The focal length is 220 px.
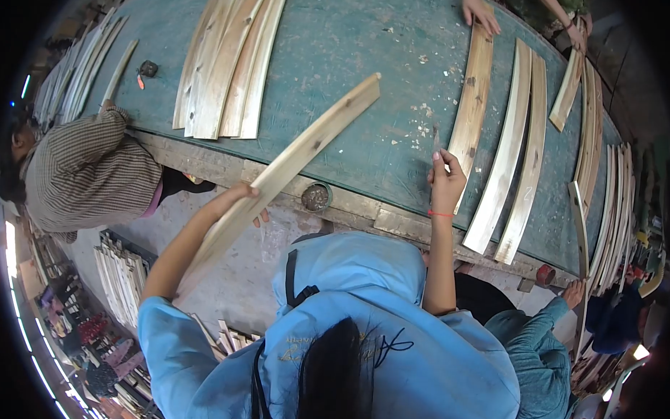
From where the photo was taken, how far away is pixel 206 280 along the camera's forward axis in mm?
1533

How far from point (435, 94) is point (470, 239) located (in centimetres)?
36.1

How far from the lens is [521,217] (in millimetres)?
439

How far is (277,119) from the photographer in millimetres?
497

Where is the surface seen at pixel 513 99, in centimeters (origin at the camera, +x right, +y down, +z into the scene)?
(48.6, -30.7, 40.9)

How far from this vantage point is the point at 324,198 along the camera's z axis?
487mm

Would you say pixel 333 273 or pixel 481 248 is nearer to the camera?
pixel 333 273

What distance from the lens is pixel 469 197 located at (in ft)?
1.58

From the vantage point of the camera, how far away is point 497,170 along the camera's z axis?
17.12 inches

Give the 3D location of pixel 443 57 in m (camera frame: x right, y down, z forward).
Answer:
(0.284, -0.406, 0.441)

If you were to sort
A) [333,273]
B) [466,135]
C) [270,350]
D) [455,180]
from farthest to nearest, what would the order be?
[466,135] → [333,273] → [455,180] → [270,350]

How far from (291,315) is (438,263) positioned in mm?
264

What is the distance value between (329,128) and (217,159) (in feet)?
1.08

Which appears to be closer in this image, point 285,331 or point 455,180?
point 285,331

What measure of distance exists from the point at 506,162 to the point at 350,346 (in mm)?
530

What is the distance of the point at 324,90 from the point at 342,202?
27.4 cm

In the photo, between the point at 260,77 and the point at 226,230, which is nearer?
the point at 226,230

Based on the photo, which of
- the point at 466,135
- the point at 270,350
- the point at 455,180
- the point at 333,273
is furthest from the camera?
the point at 466,135

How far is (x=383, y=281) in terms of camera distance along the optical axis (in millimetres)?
373

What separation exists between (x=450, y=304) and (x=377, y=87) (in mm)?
473

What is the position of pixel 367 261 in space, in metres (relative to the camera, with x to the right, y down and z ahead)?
(0.059, 0.095, 0.399)

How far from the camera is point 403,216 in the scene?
0.49 meters

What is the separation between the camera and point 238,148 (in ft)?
1.59
